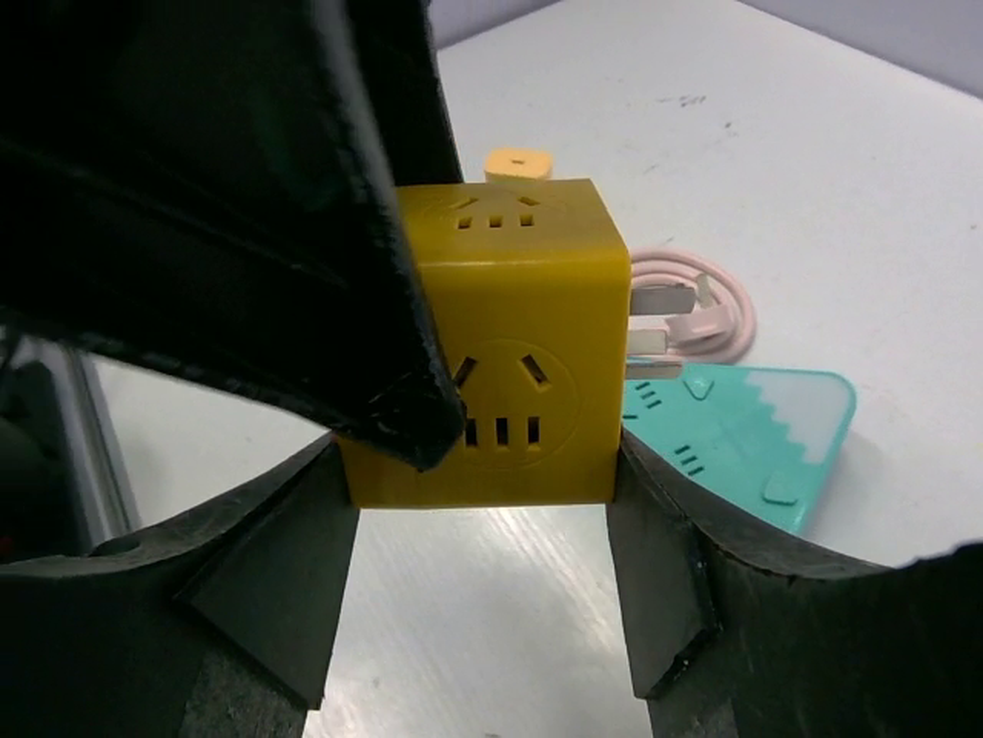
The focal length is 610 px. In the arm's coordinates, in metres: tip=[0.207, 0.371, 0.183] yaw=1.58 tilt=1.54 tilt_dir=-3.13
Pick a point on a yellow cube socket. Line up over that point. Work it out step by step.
Yellow cube socket: pixel (524, 265)
Going straight down, the gripper lands at: (482, 441)
Gap right in the picture ≈ 0.015 m
Gap up in the picture ≈ 0.003 m
Picture right, in the arm's axes = (cos(yaw), sin(yaw)) = (cos(1.58), sin(1.58)) = (-0.009, 1.000)
Picture up, in the arm's axes = (-sin(yaw), cos(yaw)) = (-1.000, -0.009)
Move = gap right · picture right + gap up · picture up = 0.015 · (-0.009, 1.000) + 0.003 · (-1.000, -0.009) = (-0.003, 0.015) m
New position = tip + move = (0.207, 0.371) + (-0.003, 0.015) = (0.204, 0.386) m
Distance to move = √((-0.003)² + 0.015²) = 0.015 m
Lined up before the move (within 0.02 m)? 0.015 < 0.02, so yes
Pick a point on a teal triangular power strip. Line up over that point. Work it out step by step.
Teal triangular power strip: pixel (756, 434)
Going straight down, the gripper lands at: (482, 441)
Gap right in the picture ≈ 0.114 m
Gap up in the picture ≈ 0.077 m
Picture right, in the arm's axes = (cos(yaw), sin(yaw)) = (cos(1.58), sin(1.58)) = (-0.009, 1.000)
Picture up, in the arm's axes = (-sin(yaw), cos(yaw)) = (-1.000, -0.009)
Move = gap right · picture right + gap up · picture up = 0.114 · (-0.009, 1.000) + 0.077 · (-1.000, -0.009) = (-0.078, 0.113) m
New position = tip + move = (0.207, 0.371) + (-0.078, 0.113) = (0.129, 0.484) m
Distance to move = √((-0.078)² + 0.113²) = 0.137 m
Lined up before the move (within 0.02 m)? 0.137 ≥ 0.02, so no
